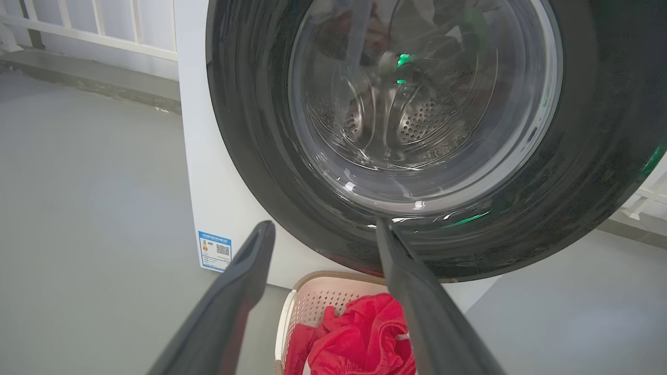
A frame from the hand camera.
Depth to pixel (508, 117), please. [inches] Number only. 12.4
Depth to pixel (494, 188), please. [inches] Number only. 13.1
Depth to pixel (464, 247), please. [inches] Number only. 13.9
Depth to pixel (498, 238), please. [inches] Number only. 13.2
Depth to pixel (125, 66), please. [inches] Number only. 41.3
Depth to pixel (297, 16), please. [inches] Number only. 10.4
